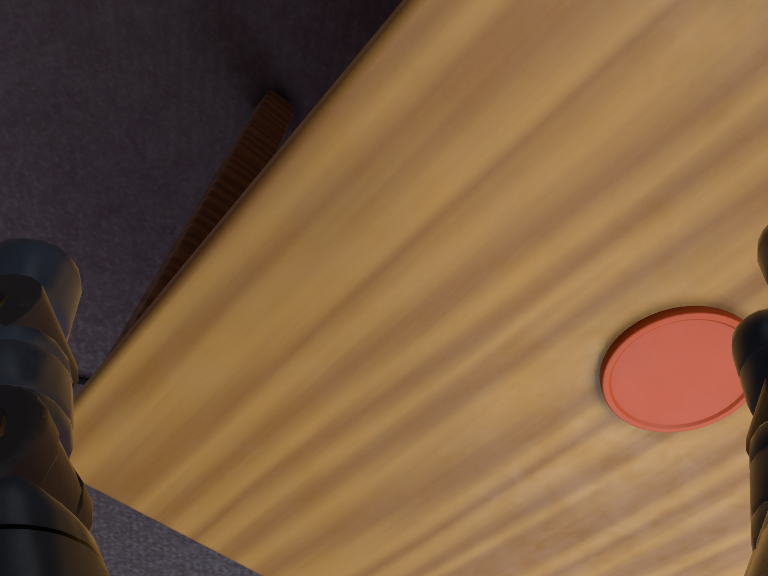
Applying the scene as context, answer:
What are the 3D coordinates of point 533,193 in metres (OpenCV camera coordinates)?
(0.095, -0.060, 0.437)

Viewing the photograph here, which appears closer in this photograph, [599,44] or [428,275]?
[599,44]

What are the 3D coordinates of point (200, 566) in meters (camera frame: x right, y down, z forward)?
(-0.508, 0.771, 1.914)

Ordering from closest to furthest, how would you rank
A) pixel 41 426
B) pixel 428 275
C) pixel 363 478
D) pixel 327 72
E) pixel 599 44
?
pixel 41 426, pixel 599 44, pixel 428 275, pixel 363 478, pixel 327 72

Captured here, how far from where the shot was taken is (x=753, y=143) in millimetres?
413

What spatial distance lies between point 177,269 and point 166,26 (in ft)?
1.96

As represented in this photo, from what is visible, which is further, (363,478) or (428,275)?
(363,478)

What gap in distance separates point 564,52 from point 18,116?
43.97 inches

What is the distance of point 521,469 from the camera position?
577 millimetres

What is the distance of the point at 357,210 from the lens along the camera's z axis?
1.475 feet

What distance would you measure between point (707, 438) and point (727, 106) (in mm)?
274

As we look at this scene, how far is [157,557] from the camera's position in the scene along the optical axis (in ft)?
6.23

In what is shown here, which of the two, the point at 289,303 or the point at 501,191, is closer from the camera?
the point at 501,191

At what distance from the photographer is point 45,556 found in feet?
0.25

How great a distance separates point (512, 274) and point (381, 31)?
7.11 inches

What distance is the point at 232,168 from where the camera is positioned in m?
0.90

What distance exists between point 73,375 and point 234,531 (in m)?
0.56

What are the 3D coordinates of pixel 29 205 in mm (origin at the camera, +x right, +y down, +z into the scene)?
(-670, -156, 1305)

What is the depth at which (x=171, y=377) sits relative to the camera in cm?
53.8

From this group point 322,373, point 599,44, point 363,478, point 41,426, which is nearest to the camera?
point 41,426

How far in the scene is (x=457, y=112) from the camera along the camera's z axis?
0.41 metres

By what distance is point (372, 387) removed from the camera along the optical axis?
53.4 cm

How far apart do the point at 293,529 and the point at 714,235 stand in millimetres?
434
